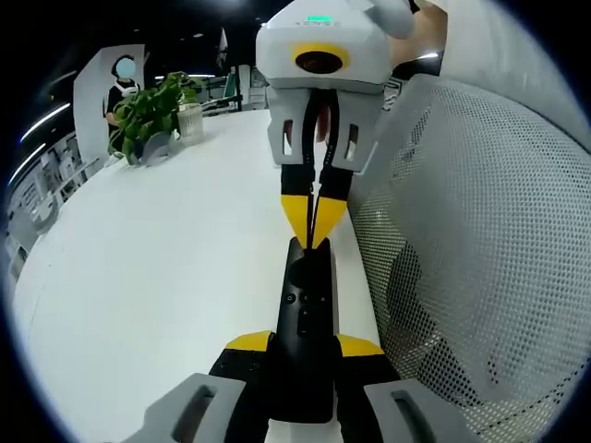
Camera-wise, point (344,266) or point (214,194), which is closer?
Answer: Point (344,266).
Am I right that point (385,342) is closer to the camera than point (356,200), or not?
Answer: Yes.
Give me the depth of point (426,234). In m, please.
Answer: 0.132 m.
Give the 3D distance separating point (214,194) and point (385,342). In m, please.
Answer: 0.284 m.
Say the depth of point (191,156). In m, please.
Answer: 0.393 m.
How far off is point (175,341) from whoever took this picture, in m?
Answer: 0.115 m.
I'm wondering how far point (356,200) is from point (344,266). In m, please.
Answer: 0.096 m.
